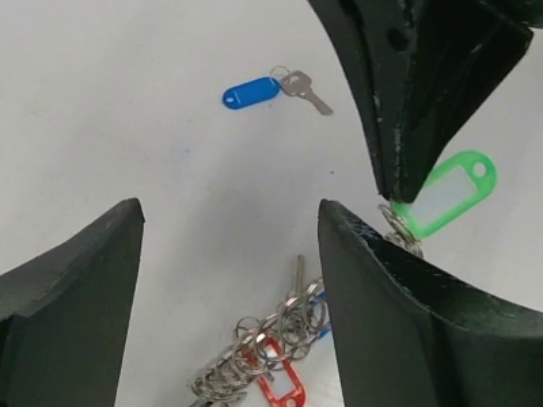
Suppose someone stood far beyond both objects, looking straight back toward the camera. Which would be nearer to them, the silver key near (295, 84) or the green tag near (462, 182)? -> the silver key
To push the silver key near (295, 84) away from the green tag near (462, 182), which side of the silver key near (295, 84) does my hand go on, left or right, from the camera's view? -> right
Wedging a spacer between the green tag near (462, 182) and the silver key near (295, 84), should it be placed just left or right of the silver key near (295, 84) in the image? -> right
